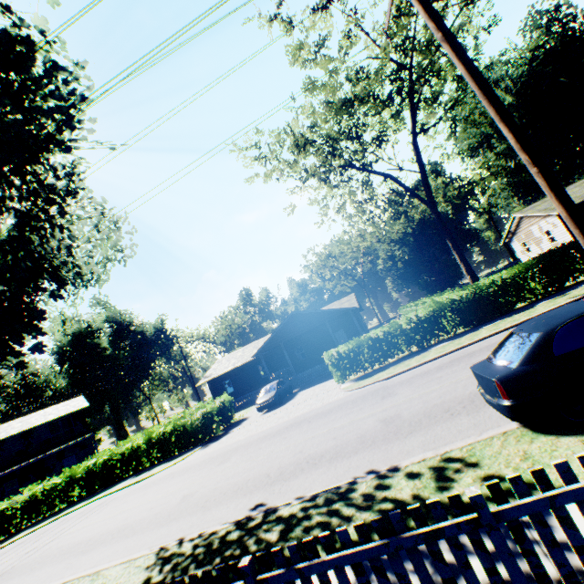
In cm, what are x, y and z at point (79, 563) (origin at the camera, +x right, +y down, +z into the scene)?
(-673, 861, 927)

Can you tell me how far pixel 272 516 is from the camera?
640 cm

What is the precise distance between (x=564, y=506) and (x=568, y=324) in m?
3.94

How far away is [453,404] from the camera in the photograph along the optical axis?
8039mm

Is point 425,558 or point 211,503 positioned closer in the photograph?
point 425,558

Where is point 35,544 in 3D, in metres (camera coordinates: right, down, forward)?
(-12.69, 12.46, 14.42)

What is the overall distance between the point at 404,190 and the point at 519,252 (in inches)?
977

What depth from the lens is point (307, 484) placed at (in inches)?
291

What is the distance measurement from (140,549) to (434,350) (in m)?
14.4

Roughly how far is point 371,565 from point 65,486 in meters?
27.8

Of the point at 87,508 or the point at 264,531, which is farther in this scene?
the point at 87,508

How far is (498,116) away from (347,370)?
16352 millimetres

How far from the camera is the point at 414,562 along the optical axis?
9.16 ft

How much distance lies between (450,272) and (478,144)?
870 inches

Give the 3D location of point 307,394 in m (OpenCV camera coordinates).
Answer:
(1.09, 7.46, 21.22)

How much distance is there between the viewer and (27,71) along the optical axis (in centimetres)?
815

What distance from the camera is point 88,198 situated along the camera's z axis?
1095 centimetres

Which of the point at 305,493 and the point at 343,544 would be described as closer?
the point at 343,544

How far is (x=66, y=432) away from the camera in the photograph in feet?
128

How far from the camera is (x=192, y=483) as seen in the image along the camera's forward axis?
1230 cm

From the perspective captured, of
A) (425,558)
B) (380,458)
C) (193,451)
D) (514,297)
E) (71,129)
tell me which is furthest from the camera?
(193,451)

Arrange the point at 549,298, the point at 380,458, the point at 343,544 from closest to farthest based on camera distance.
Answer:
the point at 343,544
the point at 380,458
the point at 549,298

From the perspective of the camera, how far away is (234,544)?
19.7 ft
